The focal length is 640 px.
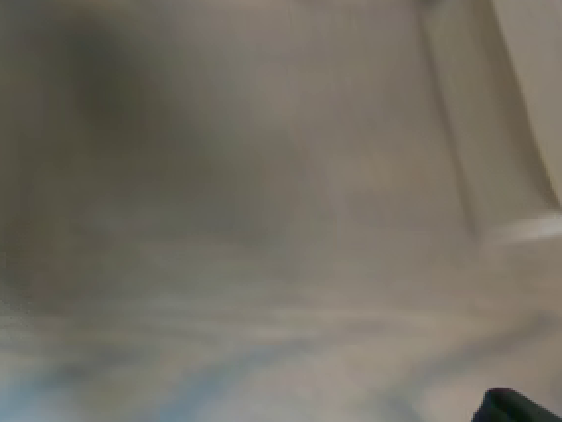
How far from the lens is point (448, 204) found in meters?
0.36

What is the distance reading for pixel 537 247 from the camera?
0.37m

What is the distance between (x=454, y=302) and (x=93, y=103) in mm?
210

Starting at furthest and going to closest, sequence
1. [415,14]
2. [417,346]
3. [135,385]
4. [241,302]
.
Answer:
[415,14] > [417,346] > [241,302] > [135,385]

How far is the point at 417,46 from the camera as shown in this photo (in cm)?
37.7

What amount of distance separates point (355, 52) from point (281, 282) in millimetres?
136

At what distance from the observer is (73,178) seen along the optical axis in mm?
304

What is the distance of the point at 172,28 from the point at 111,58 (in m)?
0.04

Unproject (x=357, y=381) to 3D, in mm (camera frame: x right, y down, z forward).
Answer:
(35, 82, 322)

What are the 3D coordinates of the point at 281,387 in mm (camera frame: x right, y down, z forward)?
(-1, 84, 311)

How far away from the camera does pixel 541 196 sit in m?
0.31

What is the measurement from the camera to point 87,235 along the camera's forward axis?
0.30 meters

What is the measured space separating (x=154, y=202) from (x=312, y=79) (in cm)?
11.0

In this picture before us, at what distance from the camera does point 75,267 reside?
295mm

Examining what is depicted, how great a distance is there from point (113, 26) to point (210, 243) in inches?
4.96

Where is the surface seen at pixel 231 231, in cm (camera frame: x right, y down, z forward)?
(-2.5, 1.0, 32.1)

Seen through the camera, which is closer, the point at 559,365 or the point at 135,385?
the point at 135,385

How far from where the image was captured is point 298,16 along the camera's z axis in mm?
360

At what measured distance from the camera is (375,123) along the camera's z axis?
0.36 metres

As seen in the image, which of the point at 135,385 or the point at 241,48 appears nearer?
the point at 135,385

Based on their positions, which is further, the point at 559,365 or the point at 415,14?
the point at 415,14

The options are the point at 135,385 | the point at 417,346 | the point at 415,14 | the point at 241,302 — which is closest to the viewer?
the point at 135,385

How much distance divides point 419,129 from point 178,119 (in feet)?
0.43
